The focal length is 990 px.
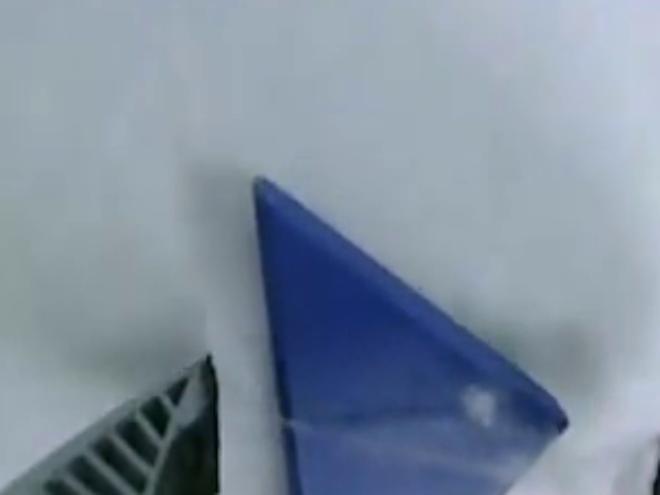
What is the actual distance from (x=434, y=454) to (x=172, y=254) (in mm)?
41

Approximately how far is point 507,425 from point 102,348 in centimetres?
5.1

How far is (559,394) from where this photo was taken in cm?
12.8

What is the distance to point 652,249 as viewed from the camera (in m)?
0.124

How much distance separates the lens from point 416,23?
0.366 feet

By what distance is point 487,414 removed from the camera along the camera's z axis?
0.125 m

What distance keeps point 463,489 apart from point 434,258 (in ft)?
0.100

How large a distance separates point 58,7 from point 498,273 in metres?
0.060

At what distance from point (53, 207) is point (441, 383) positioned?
0.166 ft

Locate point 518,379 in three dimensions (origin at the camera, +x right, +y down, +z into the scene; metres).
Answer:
(0.023, 0.016, 0.124)

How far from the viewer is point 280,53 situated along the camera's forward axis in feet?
0.363

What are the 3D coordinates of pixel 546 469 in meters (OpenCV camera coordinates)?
(0.028, 0.029, 0.131)

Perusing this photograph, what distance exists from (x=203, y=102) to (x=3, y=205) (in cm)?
2.6

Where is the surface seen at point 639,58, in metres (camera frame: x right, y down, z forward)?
(0.035, -0.022, 0.116)

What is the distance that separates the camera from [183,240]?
0.116m

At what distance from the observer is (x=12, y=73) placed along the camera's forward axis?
10.8cm

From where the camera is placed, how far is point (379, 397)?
12.0cm

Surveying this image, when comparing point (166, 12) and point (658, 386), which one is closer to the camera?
point (166, 12)

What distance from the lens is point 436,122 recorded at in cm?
11.5
